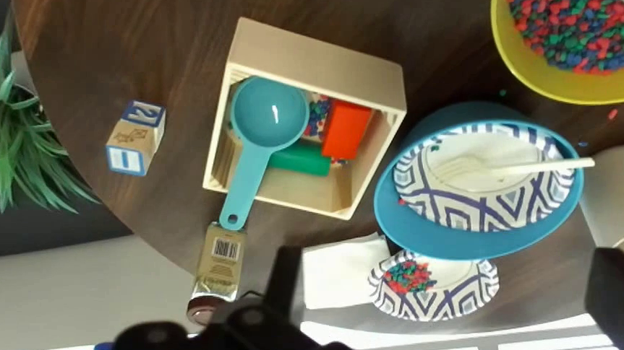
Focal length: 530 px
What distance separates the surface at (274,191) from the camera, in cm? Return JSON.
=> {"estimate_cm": 47.0}
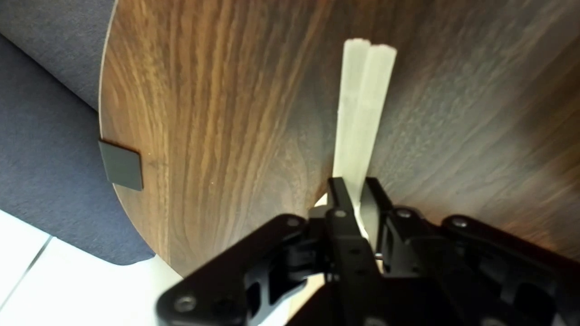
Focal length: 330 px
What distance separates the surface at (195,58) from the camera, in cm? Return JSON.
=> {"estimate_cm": 15.6}
